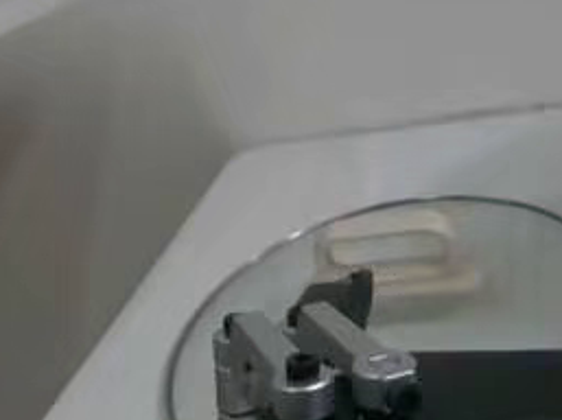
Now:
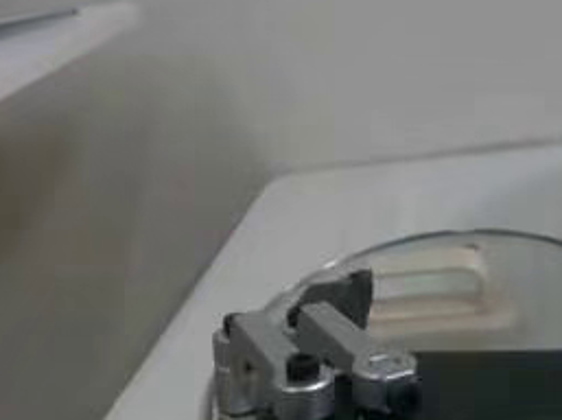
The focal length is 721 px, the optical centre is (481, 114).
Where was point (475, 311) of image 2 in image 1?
[442, 274]
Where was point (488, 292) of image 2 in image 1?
[454, 254]
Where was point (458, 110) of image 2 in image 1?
[424, 79]
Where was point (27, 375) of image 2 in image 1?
out of view
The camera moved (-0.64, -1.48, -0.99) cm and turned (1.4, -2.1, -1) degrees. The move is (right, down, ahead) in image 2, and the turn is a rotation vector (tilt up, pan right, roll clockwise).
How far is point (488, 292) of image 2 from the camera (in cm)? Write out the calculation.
Same point in image 1: (454, 254)
Lens distortion: small
With the camera's turn undone = (454, 254) rotated by (-1.4, 2.1, 1) degrees = (478, 272)
Disparity in y = 272 − 292 = -20 px
Pixels from centre = 272 − 114 = 158 px
Depth = (focal length × move down − pixels from centre × move ahead) ÷ disparity = (721 × (-1.48) − 158 × (-0.99)) ÷ (-20) = (-1067.08 − (-156.42)) ÷ (-20) = -910.66 ÷ (-20) = 45.5 cm
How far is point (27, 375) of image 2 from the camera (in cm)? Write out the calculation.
Same point in image 1: out of view, so can't triangulate
Depth ≈ 86.8 cm
